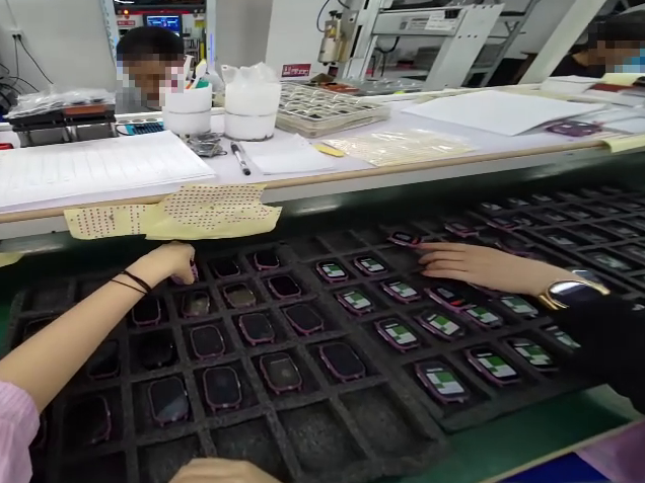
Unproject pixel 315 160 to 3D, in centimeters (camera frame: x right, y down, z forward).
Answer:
(-0.7, -15.0, 46.6)

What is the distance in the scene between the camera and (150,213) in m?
0.34

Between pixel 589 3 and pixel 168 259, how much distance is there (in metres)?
1.28

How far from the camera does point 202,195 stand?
363mm

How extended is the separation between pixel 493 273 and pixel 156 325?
1.423 ft

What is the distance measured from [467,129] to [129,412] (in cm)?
75.1

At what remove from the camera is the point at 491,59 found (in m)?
4.22

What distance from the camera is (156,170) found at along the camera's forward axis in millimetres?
363

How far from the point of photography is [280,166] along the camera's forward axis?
437 mm

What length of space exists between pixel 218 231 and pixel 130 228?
123mm

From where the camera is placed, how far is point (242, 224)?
44.9cm

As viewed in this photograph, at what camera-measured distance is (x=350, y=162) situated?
1.576ft

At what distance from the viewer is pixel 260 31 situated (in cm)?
261.5

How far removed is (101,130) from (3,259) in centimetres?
36.6

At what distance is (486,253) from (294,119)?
0.39m

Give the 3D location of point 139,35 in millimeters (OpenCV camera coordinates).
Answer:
(-450, -727, 656)

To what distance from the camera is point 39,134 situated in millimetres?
427

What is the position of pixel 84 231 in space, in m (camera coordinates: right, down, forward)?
(-0.271, -0.008, 0.318)
